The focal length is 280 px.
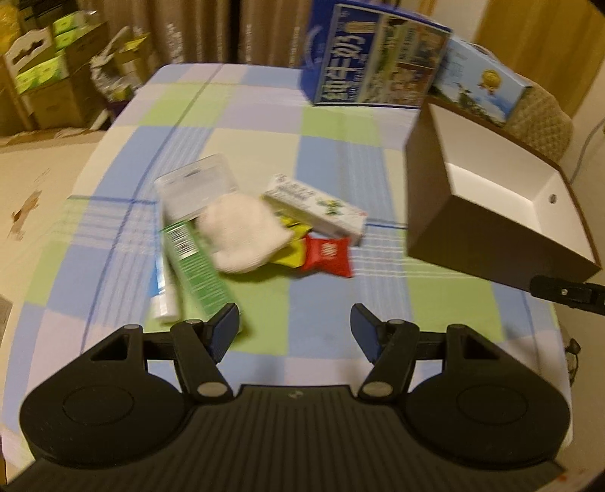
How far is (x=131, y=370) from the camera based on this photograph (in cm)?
6.0

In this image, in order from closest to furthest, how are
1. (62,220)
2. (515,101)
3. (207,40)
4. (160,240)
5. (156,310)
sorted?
(156,310), (160,240), (62,220), (515,101), (207,40)

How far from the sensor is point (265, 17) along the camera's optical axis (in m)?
1.116

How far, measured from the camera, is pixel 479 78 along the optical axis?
1.446 feet

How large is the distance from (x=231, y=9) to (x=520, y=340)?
168.8 centimetres

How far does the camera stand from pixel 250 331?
27.0 centimetres

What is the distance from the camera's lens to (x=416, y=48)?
43.2 cm

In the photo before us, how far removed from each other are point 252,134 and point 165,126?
0.523 feet

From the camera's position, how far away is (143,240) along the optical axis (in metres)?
0.310

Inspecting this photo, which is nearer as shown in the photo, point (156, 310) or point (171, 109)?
point (156, 310)

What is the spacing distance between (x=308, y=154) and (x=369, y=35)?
10.19 inches

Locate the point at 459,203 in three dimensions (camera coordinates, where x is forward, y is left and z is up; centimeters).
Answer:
(25.4, -16.7, 3.8)

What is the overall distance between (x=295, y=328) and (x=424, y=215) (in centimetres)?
19.8

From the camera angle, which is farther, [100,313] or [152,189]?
[152,189]

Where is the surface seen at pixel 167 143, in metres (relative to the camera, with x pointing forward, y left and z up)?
(0.405, 0.208, 0.156)

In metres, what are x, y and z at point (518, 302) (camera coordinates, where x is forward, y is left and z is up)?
(0.325, -0.342, -0.096)

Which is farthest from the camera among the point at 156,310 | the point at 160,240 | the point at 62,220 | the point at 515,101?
the point at 515,101

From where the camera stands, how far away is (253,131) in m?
0.443

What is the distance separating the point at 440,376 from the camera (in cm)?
6.0

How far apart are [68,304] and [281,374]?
0.851ft

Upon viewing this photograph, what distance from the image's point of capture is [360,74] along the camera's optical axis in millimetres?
468

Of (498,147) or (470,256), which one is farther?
(498,147)

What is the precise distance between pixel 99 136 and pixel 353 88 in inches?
35.11
